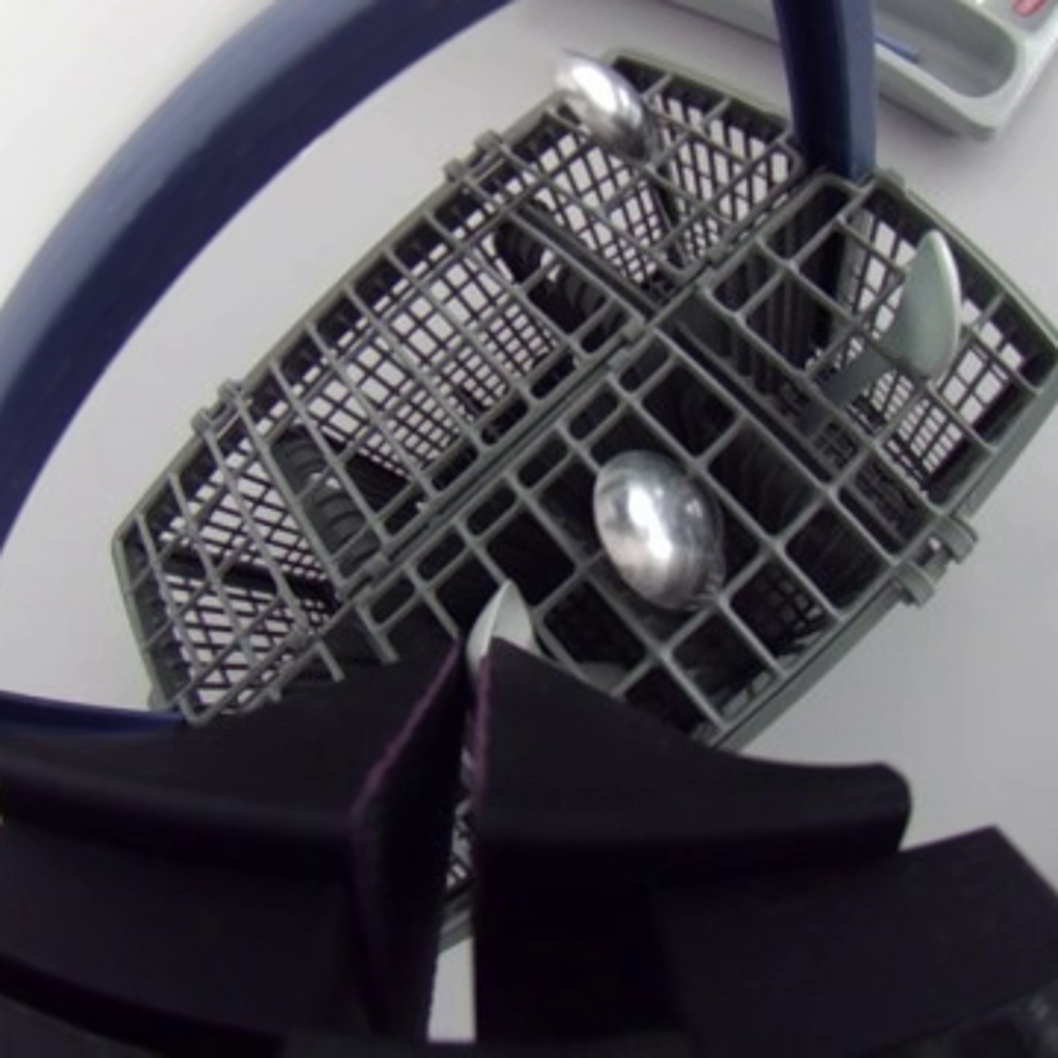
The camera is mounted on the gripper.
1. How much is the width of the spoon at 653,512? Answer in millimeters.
27 millimeters
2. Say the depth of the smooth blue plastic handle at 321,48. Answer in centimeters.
4.5 centimeters
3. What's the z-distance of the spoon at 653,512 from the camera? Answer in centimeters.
10.7 centimeters
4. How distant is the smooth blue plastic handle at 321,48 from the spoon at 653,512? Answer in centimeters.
8.4 centimeters
